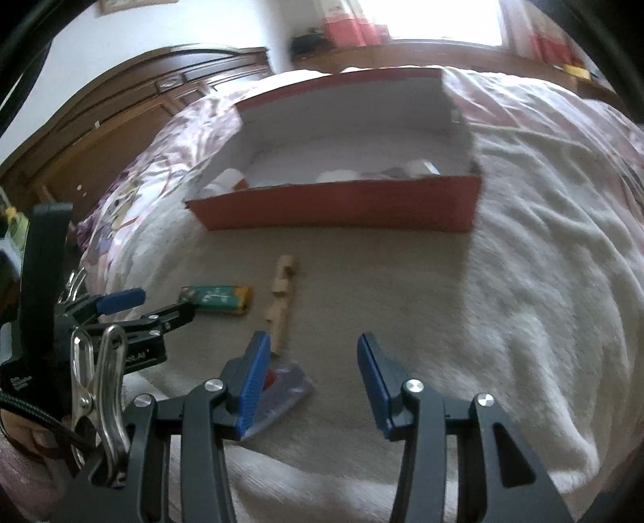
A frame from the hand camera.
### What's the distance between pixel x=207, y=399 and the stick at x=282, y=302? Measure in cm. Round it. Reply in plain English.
A string stretched from pixel x=207, y=399 to the stick at x=282, y=302 would measure 11 cm.

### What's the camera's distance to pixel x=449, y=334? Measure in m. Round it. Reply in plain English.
In this image, the depth of pixel x=449, y=334 is roughly 0.13 m.

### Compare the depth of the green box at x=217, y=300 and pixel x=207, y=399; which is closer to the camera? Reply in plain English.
Of the green box at x=217, y=300 and pixel x=207, y=399, nearest the camera position is pixel x=207, y=399.

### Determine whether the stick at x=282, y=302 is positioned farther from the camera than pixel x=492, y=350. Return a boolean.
true

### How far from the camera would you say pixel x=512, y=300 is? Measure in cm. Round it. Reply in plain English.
Pixel x=512, y=300 has a depth from the camera of 12 cm.

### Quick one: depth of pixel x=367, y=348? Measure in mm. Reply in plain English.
The z-distance from the camera to pixel x=367, y=348 is 100 mm.

